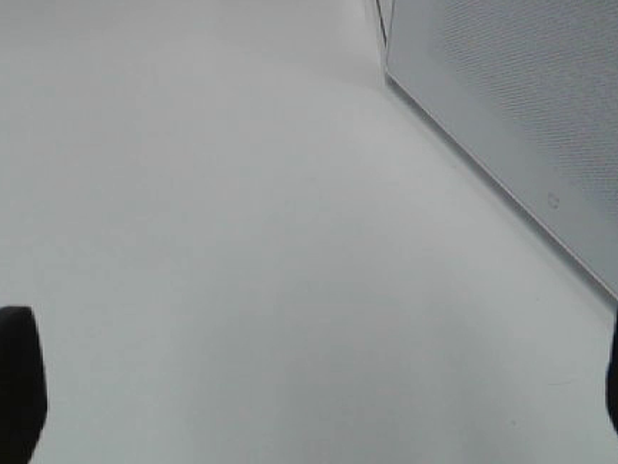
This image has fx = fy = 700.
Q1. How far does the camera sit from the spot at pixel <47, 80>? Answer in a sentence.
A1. The camera sees the spot at pixel <47, 80> at a depth of 0.541 metres.

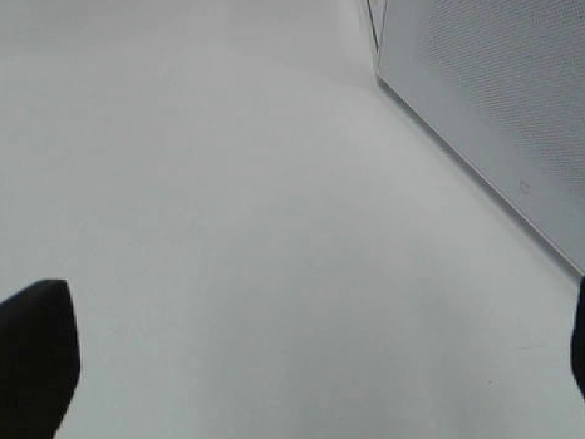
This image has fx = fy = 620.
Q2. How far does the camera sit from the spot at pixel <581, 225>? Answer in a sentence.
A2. The camera sees the spot at pixel <581, 225> at a depth of 0.385 metres.

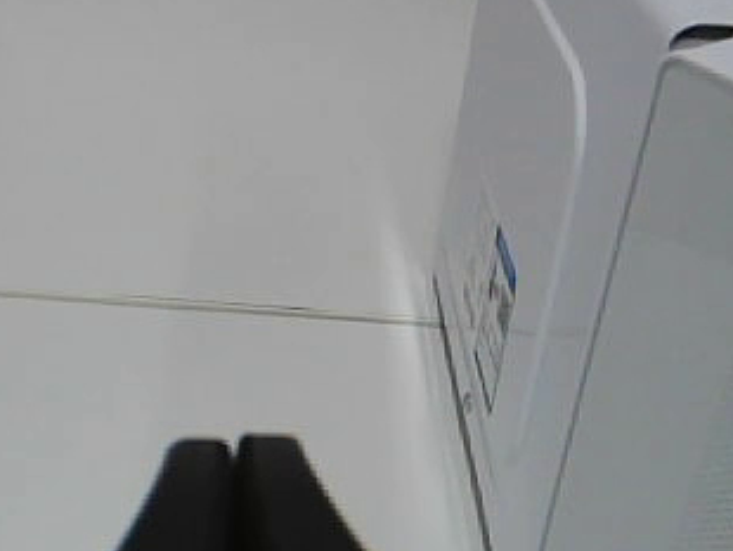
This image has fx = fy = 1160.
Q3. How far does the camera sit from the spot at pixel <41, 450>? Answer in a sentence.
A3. The camera sees the spot at pixel <41, 450> at a depth of 0.498 metres.

